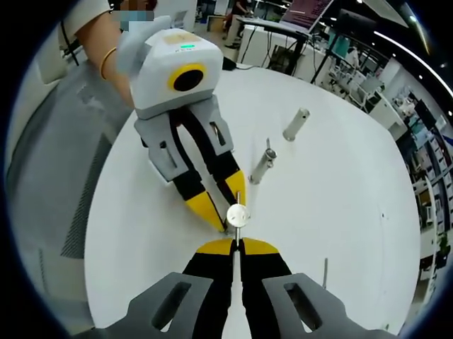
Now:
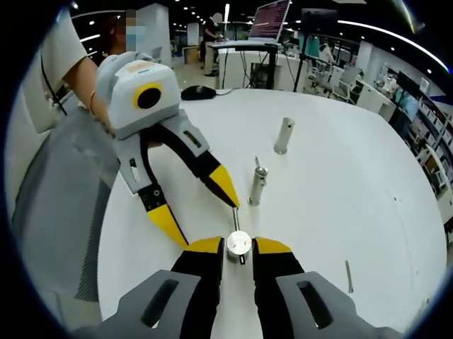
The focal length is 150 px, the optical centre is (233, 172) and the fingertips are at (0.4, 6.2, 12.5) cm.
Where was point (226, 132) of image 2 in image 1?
[241, 107]
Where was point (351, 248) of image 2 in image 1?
[332, 250]
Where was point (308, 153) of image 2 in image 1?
[314, 147]
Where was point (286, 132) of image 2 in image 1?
[299, 121]
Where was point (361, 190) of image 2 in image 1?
[354, 197]
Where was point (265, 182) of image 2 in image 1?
[272, 164]
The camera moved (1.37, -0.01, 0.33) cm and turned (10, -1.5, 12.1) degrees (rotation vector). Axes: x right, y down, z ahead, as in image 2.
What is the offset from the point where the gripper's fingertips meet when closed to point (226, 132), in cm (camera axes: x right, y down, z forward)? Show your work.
In image 1: (241, 107)
Lens distortion: small
With the camera's turn undone = (241, 107) rotated by (-10, 1.5, -12.1) degrees = (234, 135)
Disparity in x = 234 - 226 = 8 px, too small to triangulate
Estimated depth: about 29.3 cm
Right of the camera: about -1.6 cm
Down from the camera: about -8.1 cm
From the fingertips = (right, down, depth) - fingertips = (-1.6, -8.1, 29.3) - (0.4, 6.2, 12.5) = (-2.0, -14.3, 16.8) cm
Would the fingertips close on that exact spot? no
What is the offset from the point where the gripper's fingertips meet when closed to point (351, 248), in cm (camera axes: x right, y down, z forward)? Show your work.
In image 1: (332, 250)
Lens distortion: too large to triangulate
Estimated depth: about 14.5 cm
Right of the camera: about 16.9 cm
Down from the camera: about 11.0 cm
From the fingertips = (right, down, depth) - fingertips = (16.9, 11.0, 14.5) - (0.4, 6.2, 12.5) = (16.5, 4.8, 2.0) cm
Would the fingertips close on that exact spot? no
